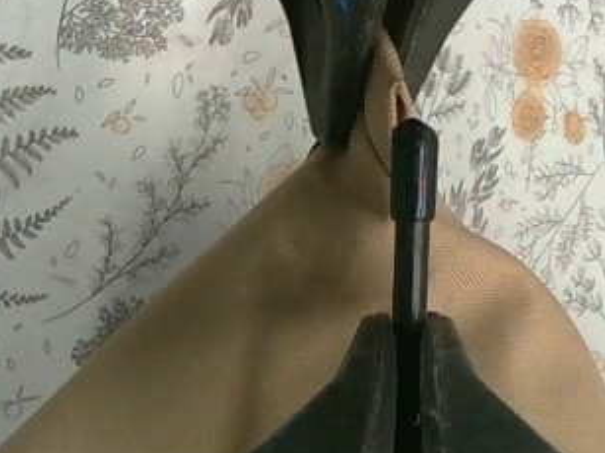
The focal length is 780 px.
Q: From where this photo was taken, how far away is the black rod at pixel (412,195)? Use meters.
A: 0.129 m.
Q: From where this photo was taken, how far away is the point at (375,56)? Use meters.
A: 0.149 m.
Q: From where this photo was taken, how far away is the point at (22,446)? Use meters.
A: 0.162 m.
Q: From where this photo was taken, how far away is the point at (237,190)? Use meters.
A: 0.387 m.
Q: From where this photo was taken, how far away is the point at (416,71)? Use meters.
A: 0.155 m.
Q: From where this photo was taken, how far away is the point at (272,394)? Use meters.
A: 0.157 m.
